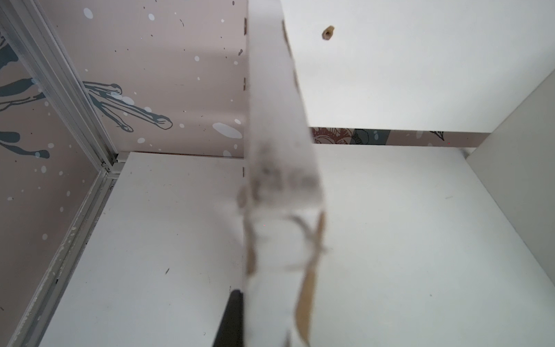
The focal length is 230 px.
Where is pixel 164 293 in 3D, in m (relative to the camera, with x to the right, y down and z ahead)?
(-0.168, 0.166, 0.336)

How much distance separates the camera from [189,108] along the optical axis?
1.454 ft

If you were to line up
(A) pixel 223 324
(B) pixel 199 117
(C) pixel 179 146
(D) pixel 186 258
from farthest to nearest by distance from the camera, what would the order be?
1. (C) pixel 179 146
2. (B) pixel 199 117
3. (D) pixel 186 258
4. (A) pixel 223 324

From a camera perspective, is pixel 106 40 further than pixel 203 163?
No

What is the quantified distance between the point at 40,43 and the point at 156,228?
314mm

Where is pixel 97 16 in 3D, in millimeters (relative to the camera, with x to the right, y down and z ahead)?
(-267, -219, 326)

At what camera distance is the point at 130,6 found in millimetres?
323

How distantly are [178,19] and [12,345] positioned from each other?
50.7cm

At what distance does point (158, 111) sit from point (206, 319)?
35.6 cm

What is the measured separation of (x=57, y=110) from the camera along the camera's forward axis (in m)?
0.378

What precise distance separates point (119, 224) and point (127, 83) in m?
0.236

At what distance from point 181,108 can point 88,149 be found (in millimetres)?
209

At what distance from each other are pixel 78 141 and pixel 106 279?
0.262 meters

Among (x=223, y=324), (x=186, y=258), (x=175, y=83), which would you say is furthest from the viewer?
(x=175, y=83)

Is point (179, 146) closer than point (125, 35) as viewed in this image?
No

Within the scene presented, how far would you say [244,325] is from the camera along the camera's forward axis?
5.7 centimetres

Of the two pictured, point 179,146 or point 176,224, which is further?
point 179,146

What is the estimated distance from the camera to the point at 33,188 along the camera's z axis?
0.344m

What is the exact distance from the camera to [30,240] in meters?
0.342

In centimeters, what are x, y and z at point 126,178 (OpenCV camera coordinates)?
(-30.0, 0.9, 44.1)

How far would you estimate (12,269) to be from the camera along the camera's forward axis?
0.316 meters

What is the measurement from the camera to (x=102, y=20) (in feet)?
1.083

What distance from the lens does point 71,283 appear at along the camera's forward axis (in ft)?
1.073
